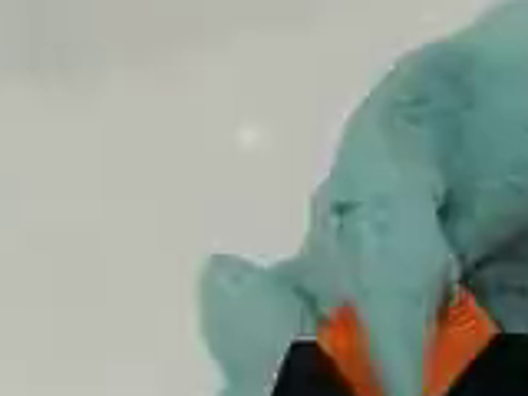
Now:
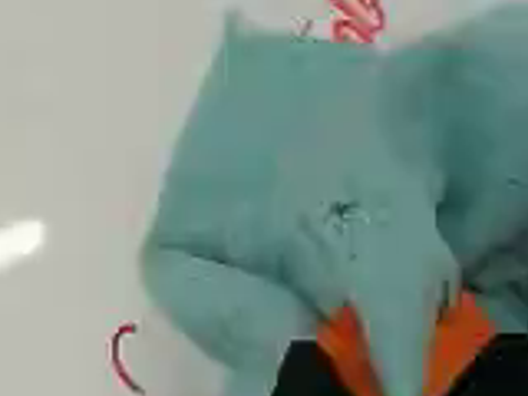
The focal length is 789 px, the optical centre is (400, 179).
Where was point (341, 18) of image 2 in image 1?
hidden
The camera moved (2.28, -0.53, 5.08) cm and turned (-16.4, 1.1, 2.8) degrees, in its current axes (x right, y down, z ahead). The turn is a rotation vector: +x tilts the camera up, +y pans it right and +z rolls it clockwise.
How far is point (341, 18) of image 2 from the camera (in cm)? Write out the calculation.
In image 1: hidden, so can't triangulate
Estimated depth ≈ 29.6 cm
